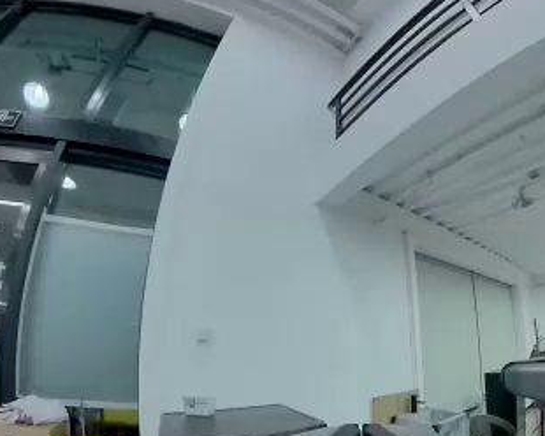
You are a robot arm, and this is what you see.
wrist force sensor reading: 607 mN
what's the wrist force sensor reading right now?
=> 607 mN
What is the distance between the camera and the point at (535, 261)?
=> 3.15 m
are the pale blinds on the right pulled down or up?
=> they're pulled down, covering the area behind them.
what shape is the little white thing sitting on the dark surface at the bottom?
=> box-shaped
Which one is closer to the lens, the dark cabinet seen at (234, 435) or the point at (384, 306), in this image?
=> the dark cabinet seen at (234, 435)
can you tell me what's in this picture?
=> it's a tilted view of a tall white indoor space with dark-framed glass on the left, a railing up high, and a dark surface with some clutter along the bottom.
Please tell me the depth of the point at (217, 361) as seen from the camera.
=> 1.57 m
